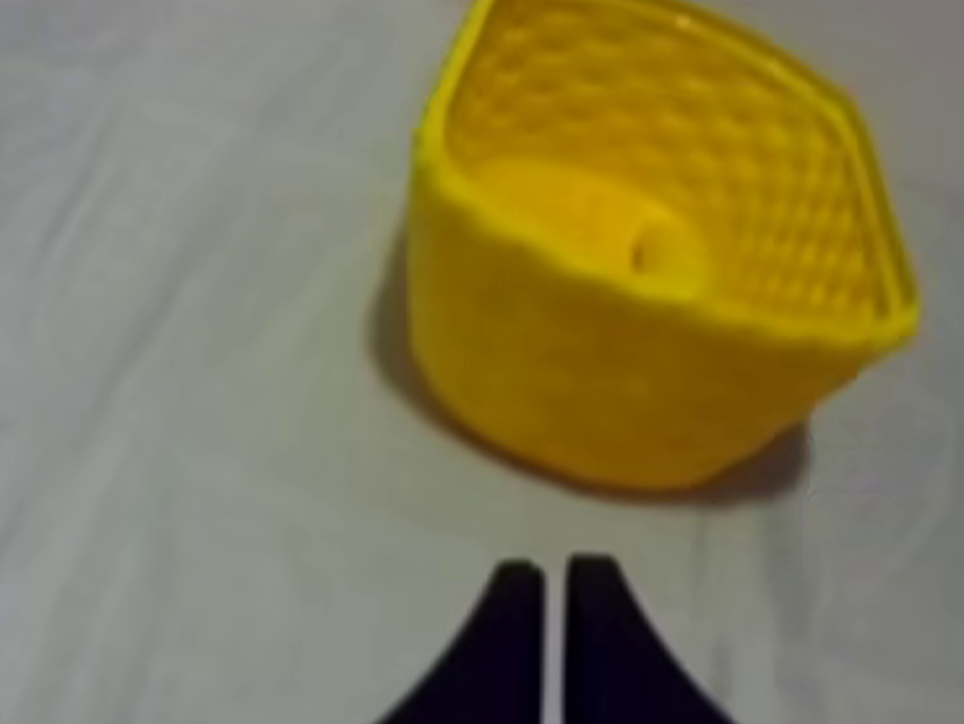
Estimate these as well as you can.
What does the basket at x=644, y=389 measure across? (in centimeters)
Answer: Around 16.0 cm, I'd say.
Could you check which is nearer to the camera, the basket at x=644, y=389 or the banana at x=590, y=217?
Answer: the basket
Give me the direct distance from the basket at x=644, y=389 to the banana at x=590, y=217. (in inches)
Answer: approx 6.9 in
